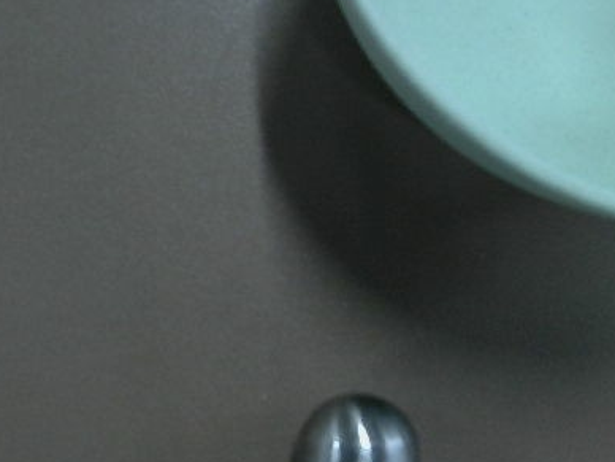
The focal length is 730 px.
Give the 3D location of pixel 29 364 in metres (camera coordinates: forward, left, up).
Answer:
(0.157, 0.061, -0.029)

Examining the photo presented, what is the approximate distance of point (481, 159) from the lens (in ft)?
0.408

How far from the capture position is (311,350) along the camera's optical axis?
16.3cm

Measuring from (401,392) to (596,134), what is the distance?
0.229ft

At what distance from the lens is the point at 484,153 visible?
115mm

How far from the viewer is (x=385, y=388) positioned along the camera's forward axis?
163 mm

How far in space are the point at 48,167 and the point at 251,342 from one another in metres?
0.060

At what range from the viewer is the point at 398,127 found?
0.553 feet

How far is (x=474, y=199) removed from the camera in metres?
0.169

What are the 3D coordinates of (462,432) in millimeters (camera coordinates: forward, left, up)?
(164, -34, -44)

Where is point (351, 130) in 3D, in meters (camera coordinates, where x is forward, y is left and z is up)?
(0.168, -0.010, 0.023)

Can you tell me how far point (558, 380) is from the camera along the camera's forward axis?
167 millimetres

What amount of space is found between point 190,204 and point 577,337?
0.091 metres

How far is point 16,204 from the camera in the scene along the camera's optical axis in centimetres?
16.0

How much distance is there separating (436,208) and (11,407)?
0.104 metres

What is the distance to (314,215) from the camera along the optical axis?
0.542ft

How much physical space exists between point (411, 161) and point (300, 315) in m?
0.043

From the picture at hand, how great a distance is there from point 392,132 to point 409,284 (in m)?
0.035
